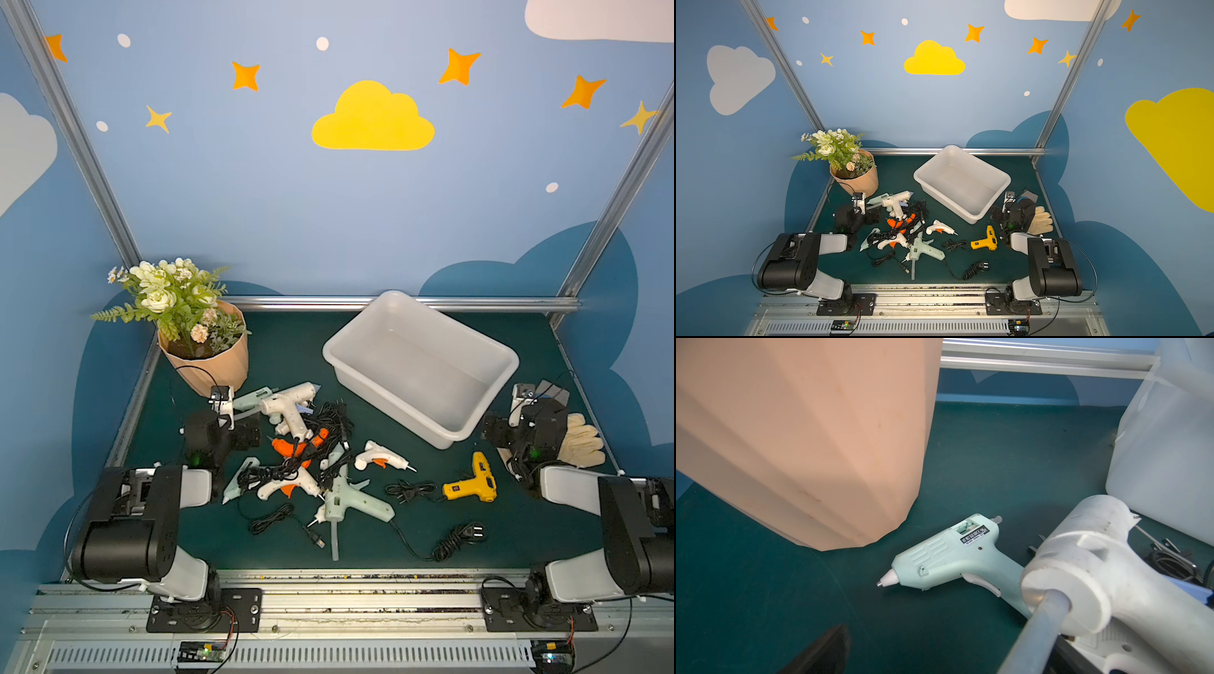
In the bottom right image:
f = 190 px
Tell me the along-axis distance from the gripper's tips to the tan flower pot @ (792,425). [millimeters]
8 millimeters
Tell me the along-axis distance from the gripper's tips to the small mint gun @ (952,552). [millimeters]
59 millimeters
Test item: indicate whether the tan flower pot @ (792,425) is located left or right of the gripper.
Left
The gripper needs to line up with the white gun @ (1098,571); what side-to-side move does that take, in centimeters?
Right by 6.7 centimeters
